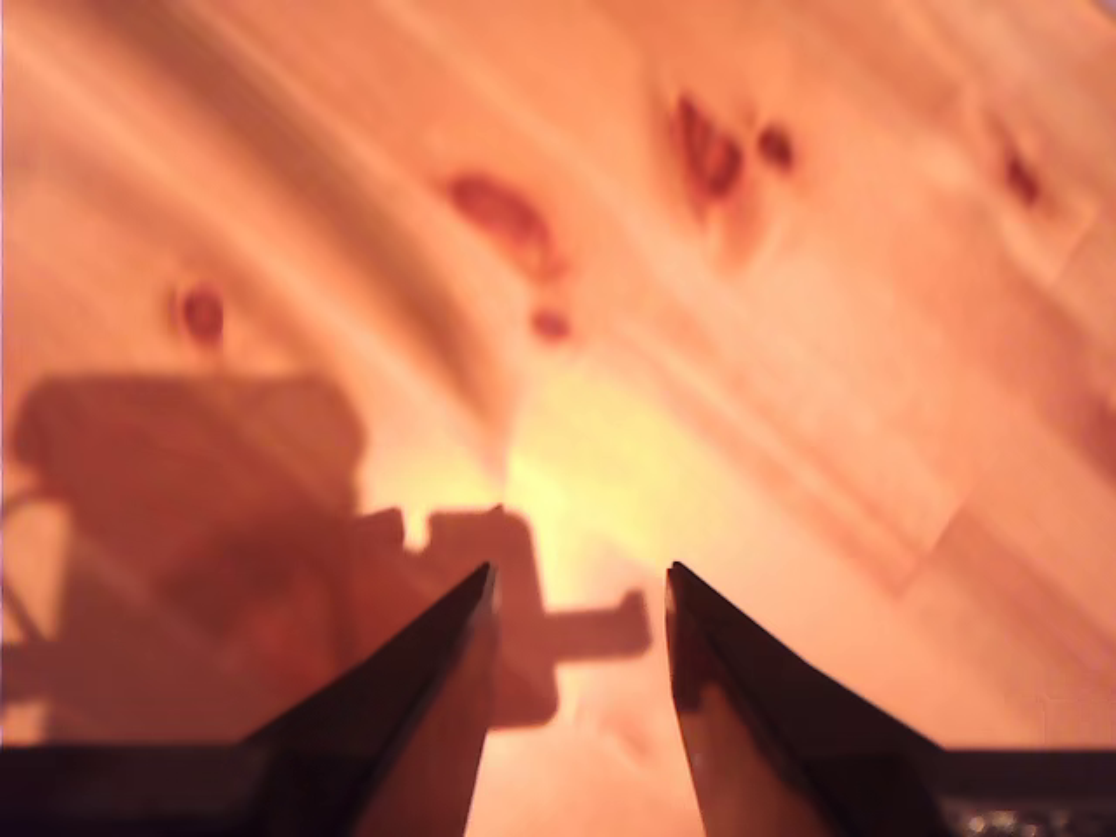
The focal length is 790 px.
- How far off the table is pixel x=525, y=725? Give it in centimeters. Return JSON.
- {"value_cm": 0.0}
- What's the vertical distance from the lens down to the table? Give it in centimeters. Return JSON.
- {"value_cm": 23.8}
